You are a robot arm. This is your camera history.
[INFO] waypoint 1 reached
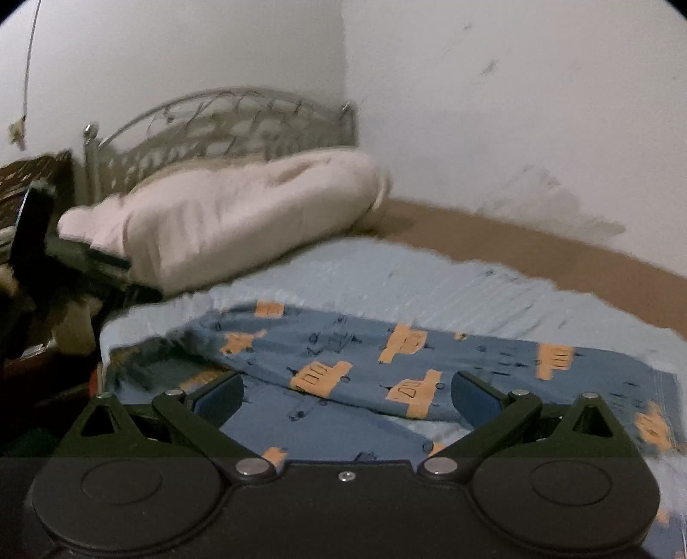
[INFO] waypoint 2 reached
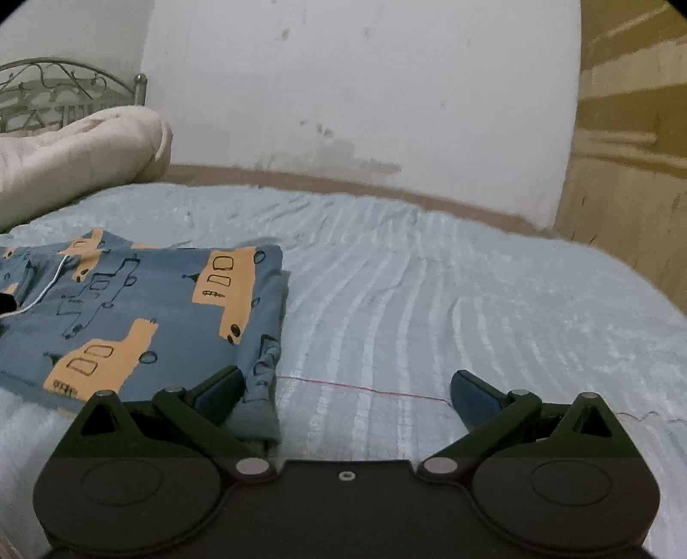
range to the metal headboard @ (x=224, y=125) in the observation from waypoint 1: 1.300 metres
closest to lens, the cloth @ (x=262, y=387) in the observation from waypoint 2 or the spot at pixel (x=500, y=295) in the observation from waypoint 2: the cloth @ (x=262, y=387) in the observation from waypoint 2
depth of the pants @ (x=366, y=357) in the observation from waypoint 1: 0.357 metres
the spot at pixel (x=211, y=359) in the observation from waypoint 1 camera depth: 0.342 metres
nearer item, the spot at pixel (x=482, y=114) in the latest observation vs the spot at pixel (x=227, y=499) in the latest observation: the spot at pixel (x=227, y=499) in the latest observation
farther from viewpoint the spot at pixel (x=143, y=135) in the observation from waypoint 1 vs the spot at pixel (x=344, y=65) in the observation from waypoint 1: the spot at pixel (x=344, y=65) in the observation from waypoint 1
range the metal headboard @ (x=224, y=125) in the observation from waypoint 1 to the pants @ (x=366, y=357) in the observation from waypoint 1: 1.431 metres
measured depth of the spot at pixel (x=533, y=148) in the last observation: 1.086 metres
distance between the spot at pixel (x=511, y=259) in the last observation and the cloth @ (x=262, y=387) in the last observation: 0.365 metres
